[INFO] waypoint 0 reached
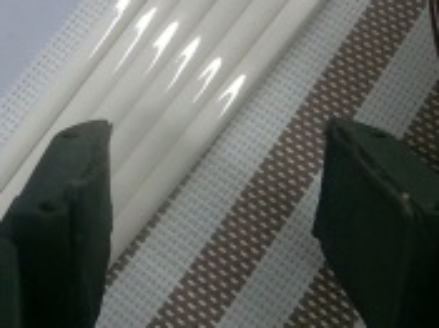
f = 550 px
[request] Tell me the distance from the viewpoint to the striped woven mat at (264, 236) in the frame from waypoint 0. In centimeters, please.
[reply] 12.0
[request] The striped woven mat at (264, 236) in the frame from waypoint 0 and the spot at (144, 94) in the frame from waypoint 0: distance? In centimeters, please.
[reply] 4.2
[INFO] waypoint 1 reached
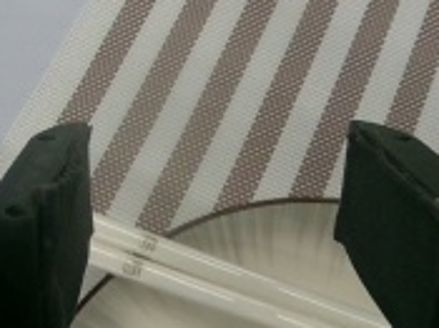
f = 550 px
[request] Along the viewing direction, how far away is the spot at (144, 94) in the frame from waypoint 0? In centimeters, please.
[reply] 12.5
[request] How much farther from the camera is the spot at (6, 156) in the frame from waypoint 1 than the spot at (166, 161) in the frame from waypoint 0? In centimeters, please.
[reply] 7.8
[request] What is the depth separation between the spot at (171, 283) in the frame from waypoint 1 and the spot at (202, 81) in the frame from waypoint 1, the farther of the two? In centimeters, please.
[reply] 5.7
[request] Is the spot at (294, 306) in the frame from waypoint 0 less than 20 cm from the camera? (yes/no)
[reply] yes
